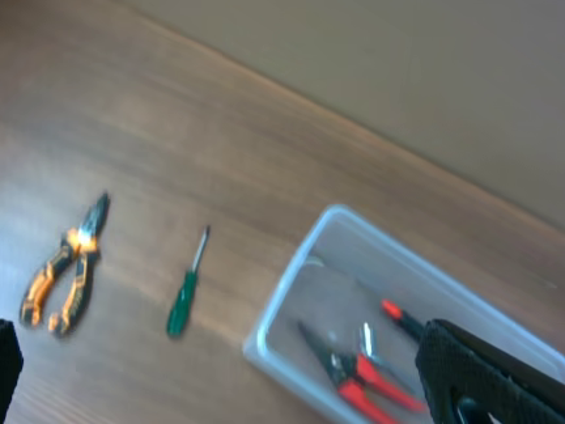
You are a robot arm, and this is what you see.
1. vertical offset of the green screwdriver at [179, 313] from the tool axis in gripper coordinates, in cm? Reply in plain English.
The up/down offset of the green screwdriver at [179, 313] from the tool axis, in the gripper frame, is 25 cm down.
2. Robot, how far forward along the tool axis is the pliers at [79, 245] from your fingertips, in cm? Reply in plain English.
For the fingertips to be even with the pliers at [79, 245], the arm must advance 32 cm.
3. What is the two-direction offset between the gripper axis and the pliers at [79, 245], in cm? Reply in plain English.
In the gripper frame, pointing the fingers straight at the pliers at [79, 245] calls for a shift of 16 cm left and 19 cm down.
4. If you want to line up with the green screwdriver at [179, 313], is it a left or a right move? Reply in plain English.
To line up with the green screwdriver at [179, 313], the gripper must shift left.
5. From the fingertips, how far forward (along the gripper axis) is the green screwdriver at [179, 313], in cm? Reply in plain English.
Ignoring sideways offset, the green screwdriver at [179, 313] is ahead of the fingertips along the tool axis by 28 cm.
